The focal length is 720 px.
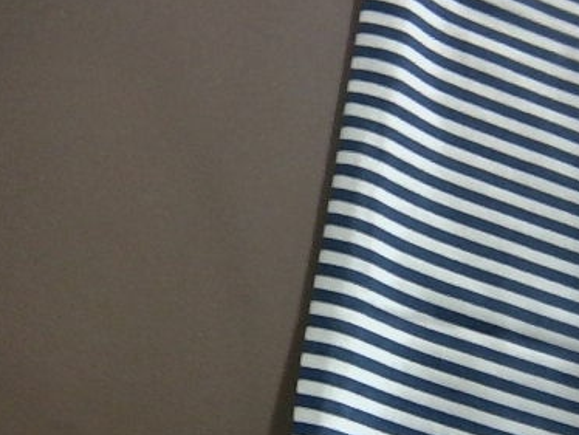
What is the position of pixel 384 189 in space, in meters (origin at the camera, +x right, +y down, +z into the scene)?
(0.023, -0.007, 0.182)

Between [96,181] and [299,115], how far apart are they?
53 mm

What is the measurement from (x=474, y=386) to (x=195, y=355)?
0.226 feet

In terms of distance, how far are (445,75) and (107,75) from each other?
8.6 centimetres

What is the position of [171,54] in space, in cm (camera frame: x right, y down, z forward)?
(-2.9, -4.0, 18.1)

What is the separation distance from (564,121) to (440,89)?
35 millimetres

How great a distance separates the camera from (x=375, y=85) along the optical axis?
0.186m

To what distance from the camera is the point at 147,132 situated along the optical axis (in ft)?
0.576

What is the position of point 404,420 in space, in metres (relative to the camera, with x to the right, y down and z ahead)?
(0.028, 0.049, 0.173)

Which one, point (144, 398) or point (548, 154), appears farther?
point (548, 154)

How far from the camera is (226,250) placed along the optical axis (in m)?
0.174

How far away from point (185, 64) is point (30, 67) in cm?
3.7

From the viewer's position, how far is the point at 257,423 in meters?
0.168

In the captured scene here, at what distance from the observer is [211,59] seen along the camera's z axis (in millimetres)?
182

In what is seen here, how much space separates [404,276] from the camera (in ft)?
0.590

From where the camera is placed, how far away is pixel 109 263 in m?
0.168

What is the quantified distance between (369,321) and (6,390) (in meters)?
0.087

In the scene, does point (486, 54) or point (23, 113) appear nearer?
point (23, 113)

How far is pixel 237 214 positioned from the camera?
17.6cm

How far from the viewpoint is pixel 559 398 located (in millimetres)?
182
